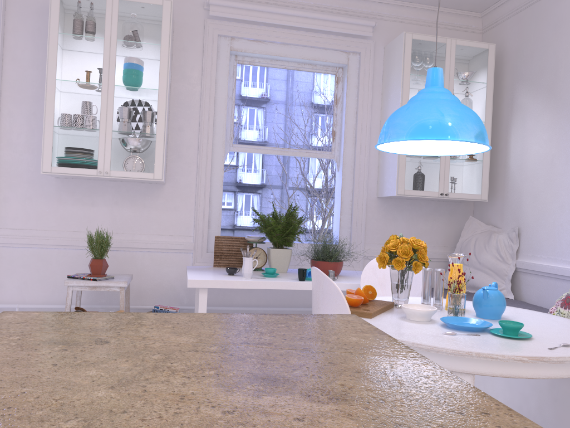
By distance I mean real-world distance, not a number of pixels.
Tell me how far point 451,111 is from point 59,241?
9.75 feet

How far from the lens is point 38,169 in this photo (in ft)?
12.3

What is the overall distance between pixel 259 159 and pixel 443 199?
3.86m

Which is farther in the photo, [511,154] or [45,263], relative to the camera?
[511,154]

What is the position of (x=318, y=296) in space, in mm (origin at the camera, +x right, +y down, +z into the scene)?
(126, 310, 1853)

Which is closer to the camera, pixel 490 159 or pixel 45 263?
pixel 45 263

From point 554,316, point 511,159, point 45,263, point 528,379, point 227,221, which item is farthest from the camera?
point 227,221

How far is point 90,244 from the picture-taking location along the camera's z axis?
3390 mm

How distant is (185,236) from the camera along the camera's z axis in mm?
3970

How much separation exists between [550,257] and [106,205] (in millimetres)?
3337

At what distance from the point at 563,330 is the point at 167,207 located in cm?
289

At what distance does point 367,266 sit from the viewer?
3048 mm

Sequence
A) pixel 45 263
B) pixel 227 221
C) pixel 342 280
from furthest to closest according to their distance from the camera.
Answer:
pixel 227 221 → pixel 45 263 → pixel 342 280

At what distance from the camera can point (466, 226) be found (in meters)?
4.27

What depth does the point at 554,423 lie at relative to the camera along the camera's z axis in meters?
2.45

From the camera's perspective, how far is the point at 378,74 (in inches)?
169

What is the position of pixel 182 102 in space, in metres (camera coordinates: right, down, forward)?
(-0.82, -0.89, 3.96)

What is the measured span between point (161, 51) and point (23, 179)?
1.43 m

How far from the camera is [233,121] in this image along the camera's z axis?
13.7 ft

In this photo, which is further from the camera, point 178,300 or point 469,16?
point 469,16

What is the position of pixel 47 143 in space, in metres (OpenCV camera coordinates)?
(-1.63, -0.48, 3.39)

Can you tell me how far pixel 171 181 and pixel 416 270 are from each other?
2.34m

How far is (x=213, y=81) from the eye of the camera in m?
4.01
